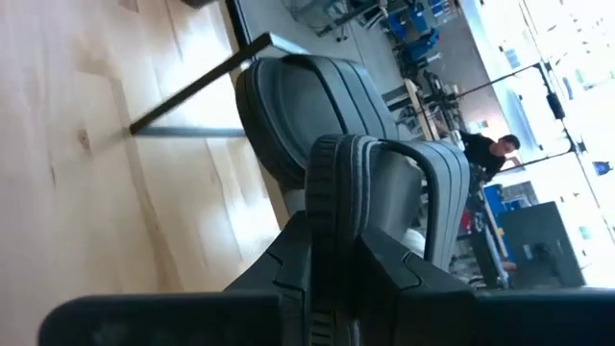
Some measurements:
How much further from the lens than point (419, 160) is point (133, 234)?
Roughly 14.1 centimeters
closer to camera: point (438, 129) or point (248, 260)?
Point (248, 260)
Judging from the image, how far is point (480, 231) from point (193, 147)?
Roughly 292.3 centimeters
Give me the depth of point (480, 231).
Roughly 271.5 centimeters
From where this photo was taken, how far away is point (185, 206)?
Roughly 34.2 centimeters
